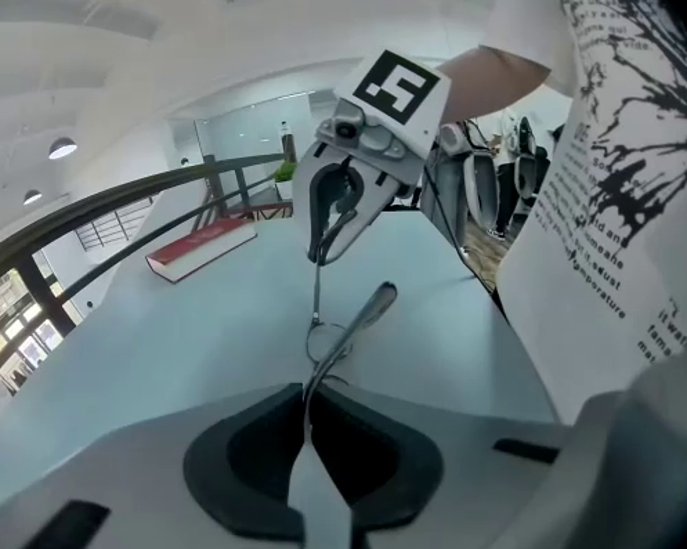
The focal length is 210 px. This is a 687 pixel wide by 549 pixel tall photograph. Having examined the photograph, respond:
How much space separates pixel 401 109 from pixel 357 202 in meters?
0.085

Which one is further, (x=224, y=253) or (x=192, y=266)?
(x=224, y=253)

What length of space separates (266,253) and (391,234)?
1.037ft

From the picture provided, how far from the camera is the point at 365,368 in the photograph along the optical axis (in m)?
0.216

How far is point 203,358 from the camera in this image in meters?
0.217

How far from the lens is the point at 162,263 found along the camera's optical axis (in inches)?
14.31

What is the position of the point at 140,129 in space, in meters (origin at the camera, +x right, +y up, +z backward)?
(-3.915, 3.088, -2.504)

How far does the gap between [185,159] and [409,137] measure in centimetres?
545.2

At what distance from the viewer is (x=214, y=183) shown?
2978mm

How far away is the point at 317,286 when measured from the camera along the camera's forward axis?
0.343m

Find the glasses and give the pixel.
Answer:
(328, 340)

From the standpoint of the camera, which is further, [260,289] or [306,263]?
[306,263]

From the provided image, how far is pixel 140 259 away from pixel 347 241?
0.767 m

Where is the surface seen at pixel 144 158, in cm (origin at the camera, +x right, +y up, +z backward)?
(-393.7, 251.3, -279.1)

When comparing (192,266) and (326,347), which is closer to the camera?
(326,347)

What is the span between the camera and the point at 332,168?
18.5 cm

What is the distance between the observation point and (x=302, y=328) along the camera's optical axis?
270 millimetres

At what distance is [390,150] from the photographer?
6.58 inches
